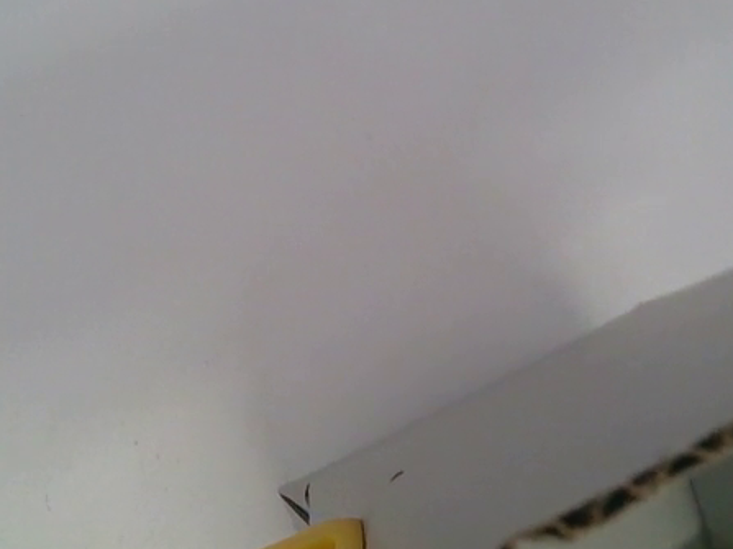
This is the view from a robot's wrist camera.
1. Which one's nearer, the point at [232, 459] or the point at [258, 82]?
the point at [232, 459]
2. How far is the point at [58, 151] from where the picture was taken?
25.6 cm
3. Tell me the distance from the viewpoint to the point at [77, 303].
24.0 cm
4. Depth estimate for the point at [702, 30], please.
33.3 cm
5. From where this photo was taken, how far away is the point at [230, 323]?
24.7 cm
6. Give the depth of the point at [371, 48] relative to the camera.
29.6 cm
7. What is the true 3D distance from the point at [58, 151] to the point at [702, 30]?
31.0 cm
